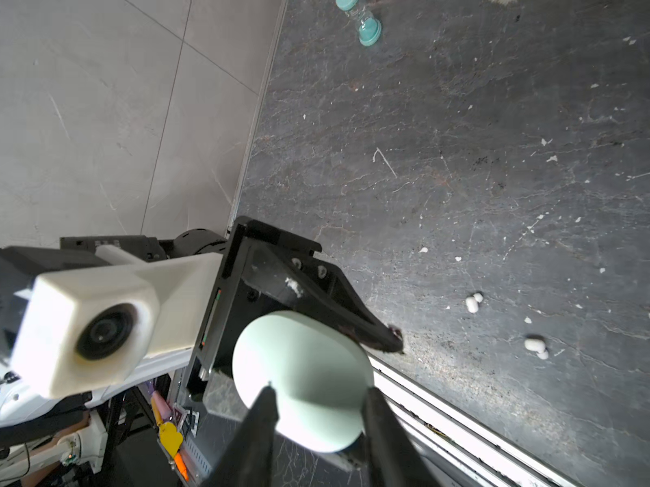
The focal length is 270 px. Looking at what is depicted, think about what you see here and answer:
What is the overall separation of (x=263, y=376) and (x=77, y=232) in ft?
2.10

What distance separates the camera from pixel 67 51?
1.505 feet

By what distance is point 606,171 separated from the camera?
33.7 cm

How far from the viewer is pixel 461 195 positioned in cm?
42.3

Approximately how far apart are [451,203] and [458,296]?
134 mm

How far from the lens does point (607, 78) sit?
0.34 meters

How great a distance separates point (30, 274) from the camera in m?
0.09

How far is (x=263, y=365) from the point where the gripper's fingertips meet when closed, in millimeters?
26

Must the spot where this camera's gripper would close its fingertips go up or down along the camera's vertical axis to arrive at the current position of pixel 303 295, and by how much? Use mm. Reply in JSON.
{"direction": "up", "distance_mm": 29}

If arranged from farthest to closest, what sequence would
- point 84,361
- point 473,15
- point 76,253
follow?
point 473,15, point 76,253, point 84,361

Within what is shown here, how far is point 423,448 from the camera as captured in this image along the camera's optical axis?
424mm

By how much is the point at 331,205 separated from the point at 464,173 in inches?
9.56

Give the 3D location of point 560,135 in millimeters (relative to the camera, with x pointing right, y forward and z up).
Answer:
(309, 363, 133)

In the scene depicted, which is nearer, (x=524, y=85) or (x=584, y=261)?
(x=584, y=261)

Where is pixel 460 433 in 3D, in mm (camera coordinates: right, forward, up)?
(198, 399, -260)

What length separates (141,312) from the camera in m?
0.10

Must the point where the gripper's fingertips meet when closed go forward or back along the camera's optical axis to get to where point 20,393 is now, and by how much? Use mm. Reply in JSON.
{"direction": "forward", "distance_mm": 157}

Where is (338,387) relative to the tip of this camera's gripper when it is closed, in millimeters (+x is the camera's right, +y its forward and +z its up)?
(7, 4, 2)

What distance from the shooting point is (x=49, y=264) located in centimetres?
9.0

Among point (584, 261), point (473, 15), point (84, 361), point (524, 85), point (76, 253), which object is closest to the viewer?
point (84, 361)

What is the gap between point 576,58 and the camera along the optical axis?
0.36 meters

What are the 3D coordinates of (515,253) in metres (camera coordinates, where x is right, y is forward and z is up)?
(0.263, 0.380, -0.013)

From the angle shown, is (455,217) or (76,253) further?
(455,217)

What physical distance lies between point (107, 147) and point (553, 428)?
0.84 meters

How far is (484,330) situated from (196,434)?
2.506 feet

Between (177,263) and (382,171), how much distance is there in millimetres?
428
